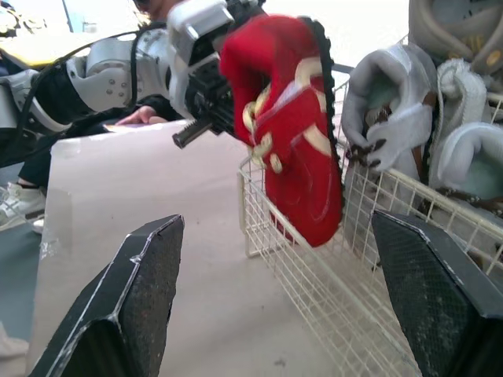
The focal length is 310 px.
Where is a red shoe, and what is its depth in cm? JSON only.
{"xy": [285, 125], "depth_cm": 17.6}
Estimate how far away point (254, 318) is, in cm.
26.9
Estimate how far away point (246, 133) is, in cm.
19.5
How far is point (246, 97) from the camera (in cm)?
19.4
